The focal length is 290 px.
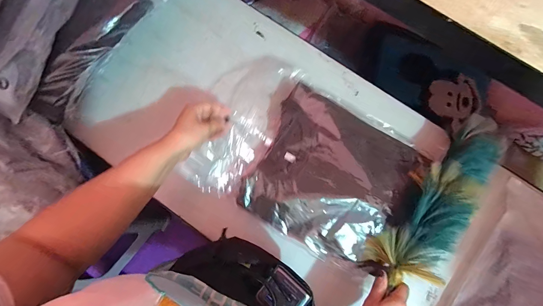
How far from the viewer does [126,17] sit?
0.486 meters

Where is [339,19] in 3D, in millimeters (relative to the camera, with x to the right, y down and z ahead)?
(224, -438, 942)

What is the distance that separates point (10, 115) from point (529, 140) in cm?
136.2

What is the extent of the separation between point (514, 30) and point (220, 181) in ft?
1.753

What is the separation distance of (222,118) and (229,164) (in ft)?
0.276

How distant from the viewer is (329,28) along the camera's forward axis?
0.930 metres

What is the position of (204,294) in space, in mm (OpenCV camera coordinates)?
(-72, 153, 311)

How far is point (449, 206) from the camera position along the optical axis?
0.448m

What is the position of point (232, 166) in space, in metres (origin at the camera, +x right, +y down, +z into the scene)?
(-0.071, 0.024, 0.520)

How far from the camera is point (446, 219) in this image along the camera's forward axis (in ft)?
1.457

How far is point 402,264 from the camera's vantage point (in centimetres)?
44.8

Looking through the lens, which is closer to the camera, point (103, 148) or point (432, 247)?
point (432, 247)

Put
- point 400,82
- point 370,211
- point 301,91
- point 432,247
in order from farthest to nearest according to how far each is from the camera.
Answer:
point 400,82, point 301,91, point 370,211, point 432,247

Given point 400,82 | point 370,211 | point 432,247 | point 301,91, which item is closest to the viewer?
point 432,247

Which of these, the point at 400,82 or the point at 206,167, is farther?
the point at 400,82

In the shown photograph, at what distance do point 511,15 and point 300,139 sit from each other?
388 millimetres

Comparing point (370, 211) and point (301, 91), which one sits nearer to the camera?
point (370, 211)

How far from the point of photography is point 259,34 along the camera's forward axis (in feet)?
2.058

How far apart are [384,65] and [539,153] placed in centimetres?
63.2

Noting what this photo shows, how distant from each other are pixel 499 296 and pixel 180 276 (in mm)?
537

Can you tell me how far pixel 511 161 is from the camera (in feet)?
3.291

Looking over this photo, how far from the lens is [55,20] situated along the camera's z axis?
444 mm

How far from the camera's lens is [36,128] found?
0.485m
